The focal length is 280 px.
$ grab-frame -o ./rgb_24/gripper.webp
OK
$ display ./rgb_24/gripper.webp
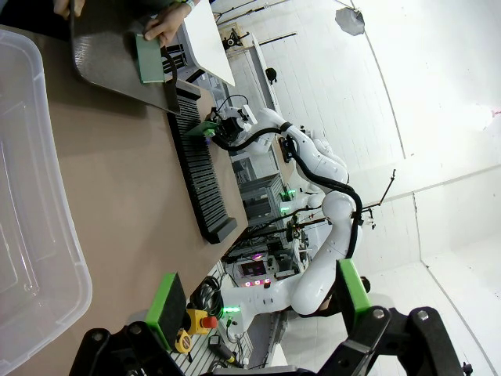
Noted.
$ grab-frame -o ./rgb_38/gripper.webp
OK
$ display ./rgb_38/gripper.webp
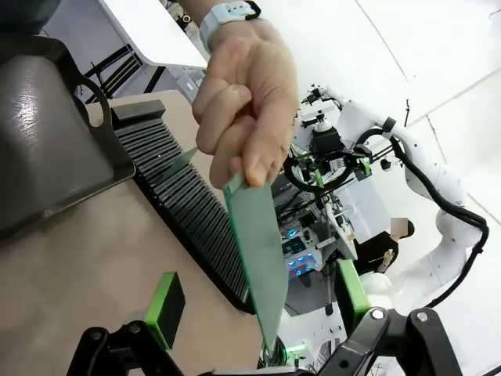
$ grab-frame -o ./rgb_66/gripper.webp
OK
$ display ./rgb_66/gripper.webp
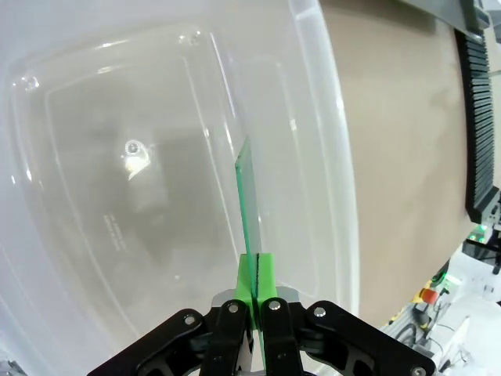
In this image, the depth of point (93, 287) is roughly 0.20 m.
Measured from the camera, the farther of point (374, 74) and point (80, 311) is point (374, 74).
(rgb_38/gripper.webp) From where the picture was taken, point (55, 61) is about 0.36 m away.
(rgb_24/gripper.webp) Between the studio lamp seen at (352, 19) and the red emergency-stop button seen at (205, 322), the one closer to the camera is the red emergency-stop button.
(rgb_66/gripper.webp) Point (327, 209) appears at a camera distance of 0.18 m.
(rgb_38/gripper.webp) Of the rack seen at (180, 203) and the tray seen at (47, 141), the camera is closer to the tray.
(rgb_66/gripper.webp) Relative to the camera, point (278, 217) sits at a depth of 0.27 m.
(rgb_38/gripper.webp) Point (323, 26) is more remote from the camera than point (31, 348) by 3.04 m.
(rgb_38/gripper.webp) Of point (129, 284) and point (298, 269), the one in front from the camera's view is point (129, 284).
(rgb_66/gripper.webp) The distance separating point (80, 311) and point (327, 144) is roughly 0.23 m.
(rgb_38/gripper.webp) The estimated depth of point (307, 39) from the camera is 3.35 m.
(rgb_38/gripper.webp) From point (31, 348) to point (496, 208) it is 4.14 m.
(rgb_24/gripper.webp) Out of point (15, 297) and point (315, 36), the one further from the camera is point (315, 36).
